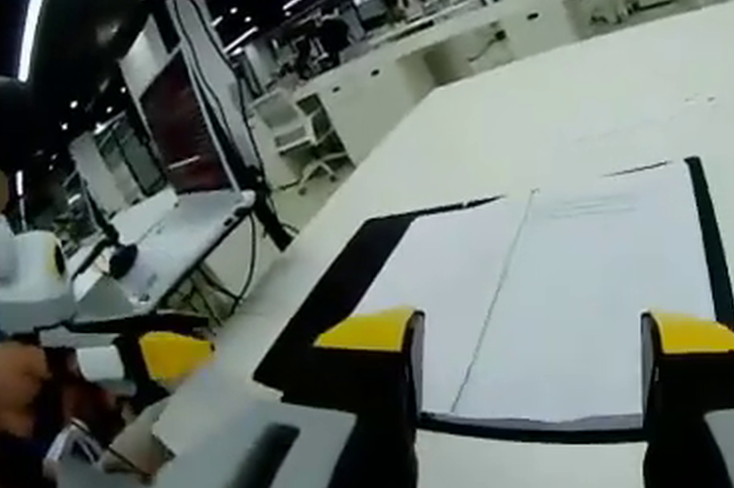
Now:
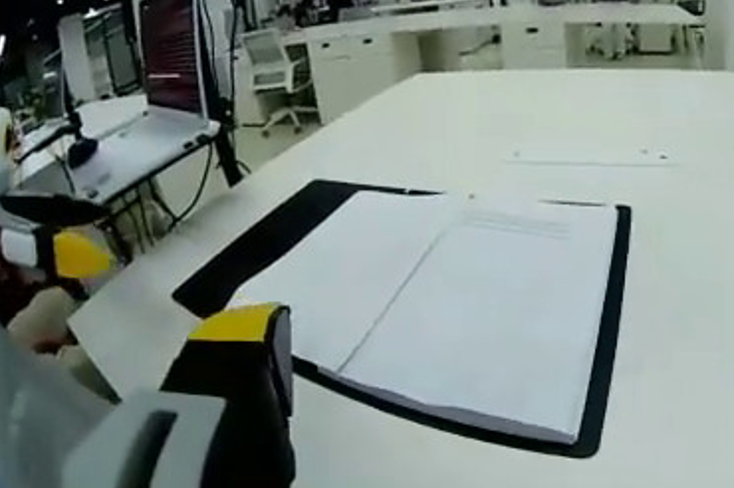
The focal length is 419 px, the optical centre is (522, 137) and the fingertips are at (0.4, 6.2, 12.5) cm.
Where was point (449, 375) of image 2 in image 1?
[572, 384]
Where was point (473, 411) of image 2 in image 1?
[613, 415]
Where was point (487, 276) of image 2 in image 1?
[578, 267]
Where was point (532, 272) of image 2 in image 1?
[623, 250]
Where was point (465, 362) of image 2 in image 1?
[585, 364]
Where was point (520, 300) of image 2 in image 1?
[621, 282]
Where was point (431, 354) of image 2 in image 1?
[546, 366]
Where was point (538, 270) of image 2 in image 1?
[629, 246]
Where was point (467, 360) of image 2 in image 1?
[586, 361]
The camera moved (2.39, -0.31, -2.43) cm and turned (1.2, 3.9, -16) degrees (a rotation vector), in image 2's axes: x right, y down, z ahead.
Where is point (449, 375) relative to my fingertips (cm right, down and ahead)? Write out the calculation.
Match in image 1: (572, 384)
Lens distortion: too large to triangulate
Depth ≈ 27.1 cm
Right of the camera ≈ -5.4 cm
Down from the camera ≈ 17.6 cm
From the fingertips = (right, down, depth) - fingertips = (-5.4, 17.6, 27.1) - (0.4, 6.2, 12.5) = (-5.8, 11.4, 14.6) cm
Between the fingers? no
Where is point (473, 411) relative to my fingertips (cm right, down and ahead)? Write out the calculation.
Match in image 1: (613, 415)
Lens distortion: too large to triangulate
Depth ≈ 24.0 cm
Right of the camera ≈ -3.3 cm
Down from the camera ≈ 18.6 cm
From the fingertips = (right, down, depth) - fingertips = (-3.3, 18.6, 24.0) - (0.4, 6.2, 12.5) = (-3.7, 12.4, 11.5) cm
Between the fingers? no
